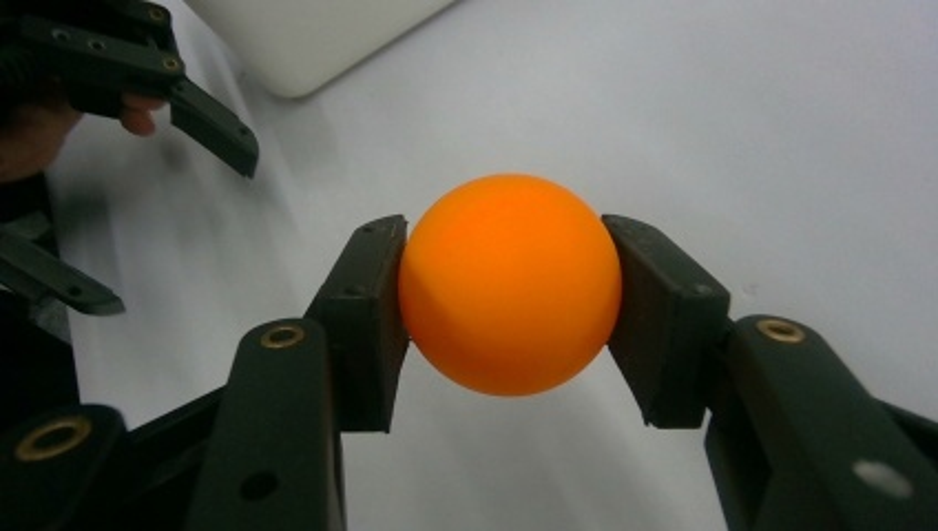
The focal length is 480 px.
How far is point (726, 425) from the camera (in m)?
0.071
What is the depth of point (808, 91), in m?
0.183
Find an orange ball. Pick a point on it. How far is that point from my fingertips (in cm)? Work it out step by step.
Where the fingertips would meet: at (506, 293), depth ≈ 11.2 cm
Orange ball: at (509, 282), depth ≈ 7.8 cm
Forward = object depth − fingertip depth = 7.8 − 11.2 = -3.4 cm
Right of the fingertips ≈ -0.2 cm
Down from the fingertips ≈ -0.4 cm
Distance = √(forward² + right² + down²) = √((-3.4)² + (-0.2)² + (-0.4)²) = 3.4 cm
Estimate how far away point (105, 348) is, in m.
0.222
